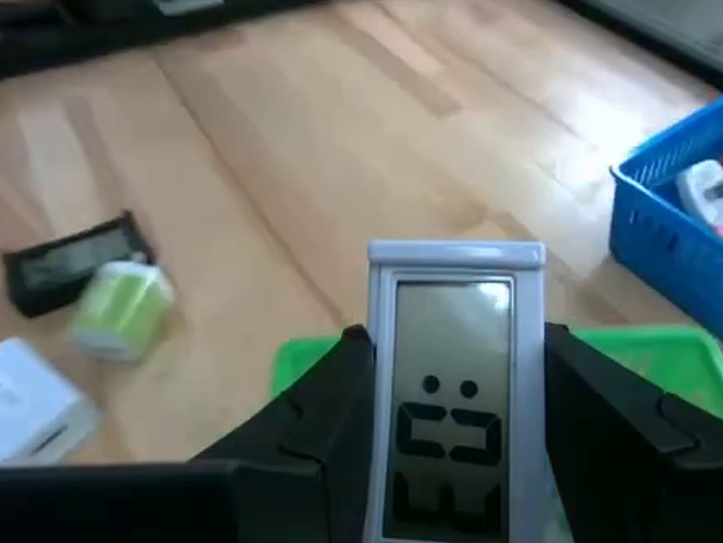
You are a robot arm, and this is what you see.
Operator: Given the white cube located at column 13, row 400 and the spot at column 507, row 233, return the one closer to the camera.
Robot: The white cube located at column 13, row 400
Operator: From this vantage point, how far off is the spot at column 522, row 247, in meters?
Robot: 0.105 meters
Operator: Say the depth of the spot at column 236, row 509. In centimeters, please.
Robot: 4.0 centimeters
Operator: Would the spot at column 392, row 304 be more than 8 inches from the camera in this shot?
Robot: No
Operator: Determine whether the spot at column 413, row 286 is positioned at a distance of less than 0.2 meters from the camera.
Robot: Yes
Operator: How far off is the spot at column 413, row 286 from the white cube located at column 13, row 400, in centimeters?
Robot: 18.0 centimeters
